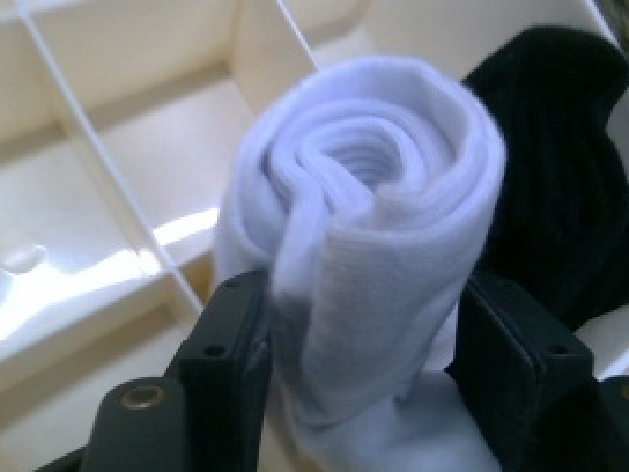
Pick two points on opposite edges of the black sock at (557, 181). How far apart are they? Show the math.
Actual span ~ 7.0 cm
Edges: (508, 41), (604, 314)
Span in pixels = sqrt((604 - 508)**2 + (314 - 41)**2) = 289 px
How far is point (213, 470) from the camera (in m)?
0.07
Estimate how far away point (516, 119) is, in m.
0.12
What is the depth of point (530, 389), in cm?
7.0
